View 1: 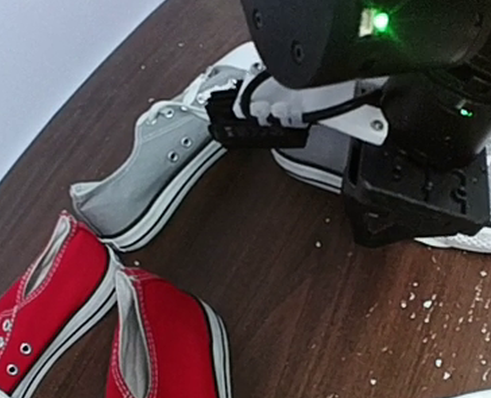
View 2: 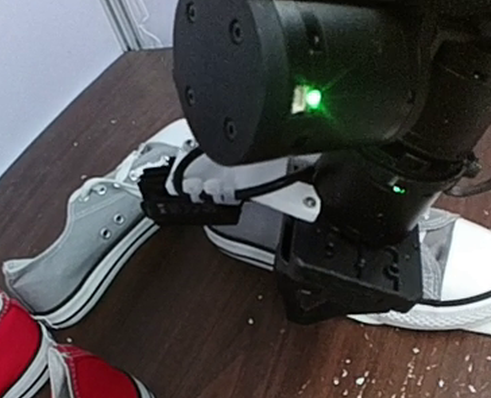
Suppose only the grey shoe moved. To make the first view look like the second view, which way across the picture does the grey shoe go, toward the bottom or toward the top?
Toward the bottom.

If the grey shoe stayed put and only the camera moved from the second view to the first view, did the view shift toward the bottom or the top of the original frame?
The bottom.

